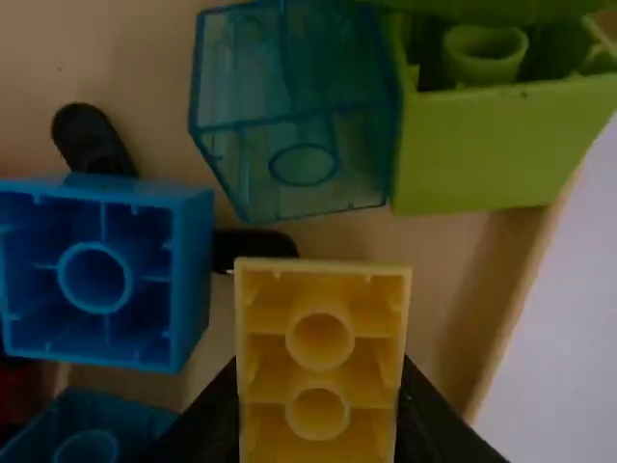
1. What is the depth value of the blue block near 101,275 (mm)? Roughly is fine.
72 mm.
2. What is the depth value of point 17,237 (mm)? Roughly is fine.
66 mm.
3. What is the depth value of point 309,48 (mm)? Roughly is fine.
64 mm.
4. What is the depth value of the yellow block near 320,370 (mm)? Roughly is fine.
70 mm.
